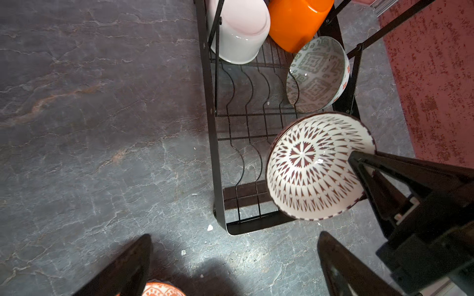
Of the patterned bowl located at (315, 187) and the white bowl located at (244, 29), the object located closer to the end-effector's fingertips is the patterned bowl.
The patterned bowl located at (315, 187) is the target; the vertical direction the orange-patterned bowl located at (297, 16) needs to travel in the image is down.
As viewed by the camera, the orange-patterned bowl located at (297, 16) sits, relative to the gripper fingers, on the right.
